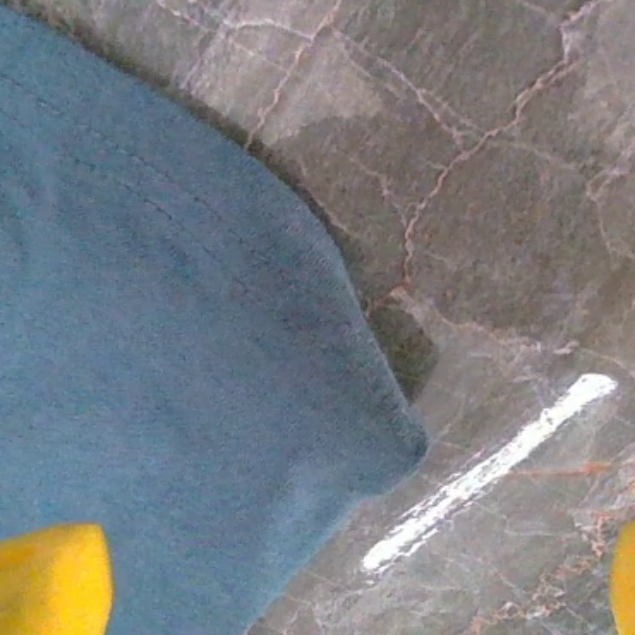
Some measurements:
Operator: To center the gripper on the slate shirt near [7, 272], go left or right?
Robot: Left.
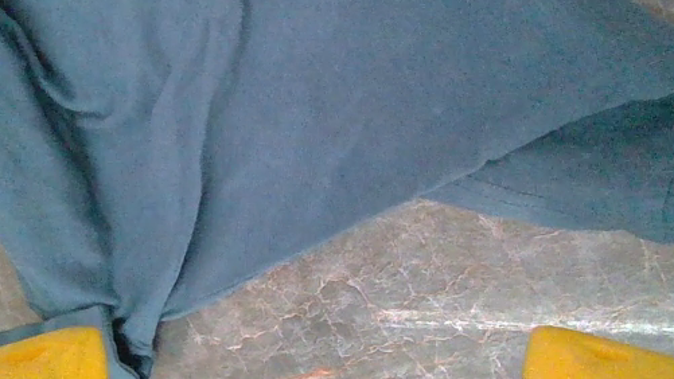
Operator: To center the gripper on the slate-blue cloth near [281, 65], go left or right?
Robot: Left.
